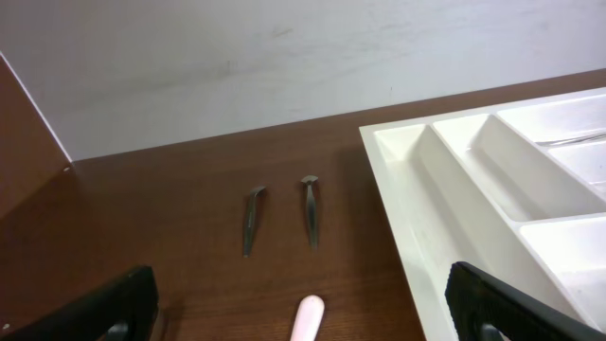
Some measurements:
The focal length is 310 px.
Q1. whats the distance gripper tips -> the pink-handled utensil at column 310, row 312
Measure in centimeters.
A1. About 18.2 cm from the pink-handled utensil at column 310, row 312.

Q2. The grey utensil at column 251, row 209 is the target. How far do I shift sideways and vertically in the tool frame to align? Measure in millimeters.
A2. The gripper should go 69 mm to the left and 148 mm down.

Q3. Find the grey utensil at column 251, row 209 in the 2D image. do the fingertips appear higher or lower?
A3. The fingertips are lower in the 2D image.

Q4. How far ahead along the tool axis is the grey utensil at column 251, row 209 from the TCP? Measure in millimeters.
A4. Roughly 266 mm ahead of the tips.

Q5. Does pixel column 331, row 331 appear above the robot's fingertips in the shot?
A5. No.

